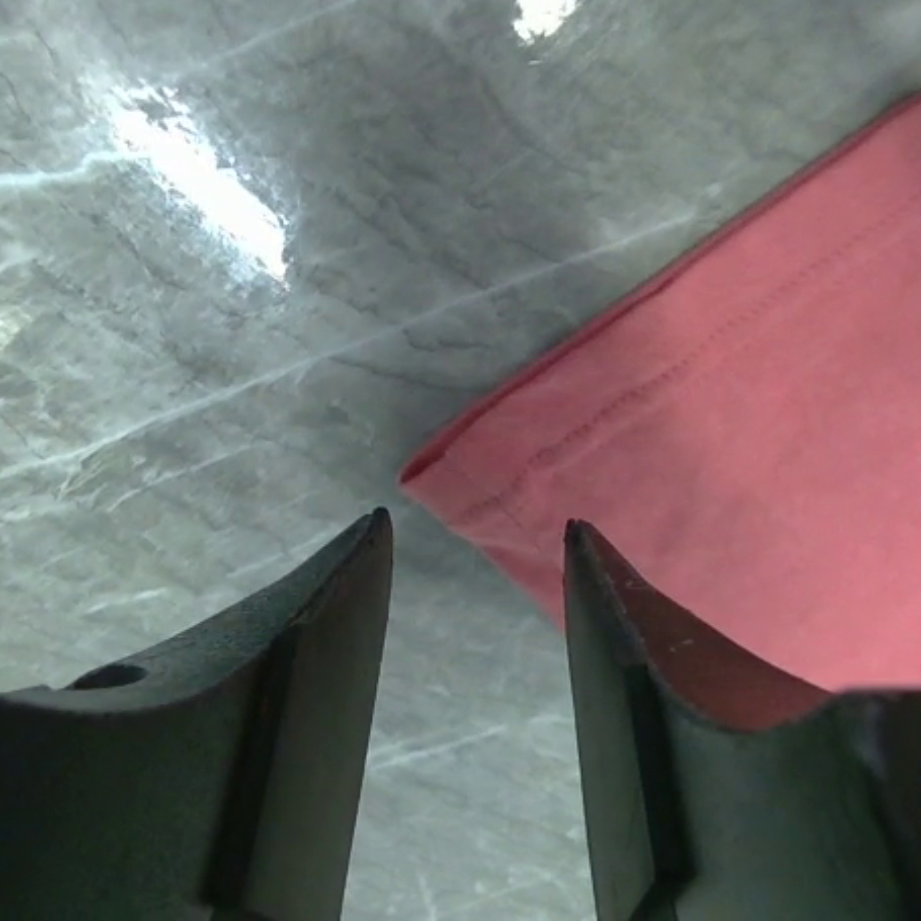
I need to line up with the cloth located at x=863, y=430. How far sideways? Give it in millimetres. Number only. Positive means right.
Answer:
80
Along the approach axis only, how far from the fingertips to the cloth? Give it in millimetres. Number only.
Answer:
27
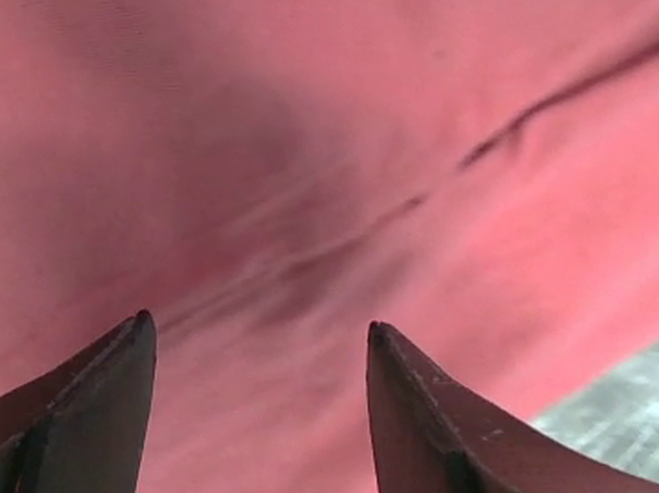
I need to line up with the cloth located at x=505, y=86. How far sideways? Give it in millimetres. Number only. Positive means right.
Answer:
56
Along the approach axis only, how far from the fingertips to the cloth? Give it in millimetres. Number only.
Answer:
55
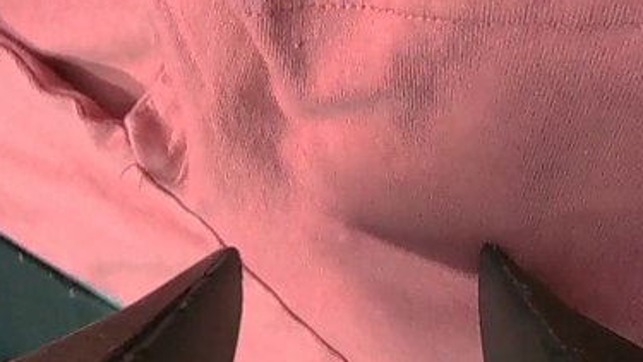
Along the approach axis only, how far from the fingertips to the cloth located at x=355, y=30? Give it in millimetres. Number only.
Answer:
22
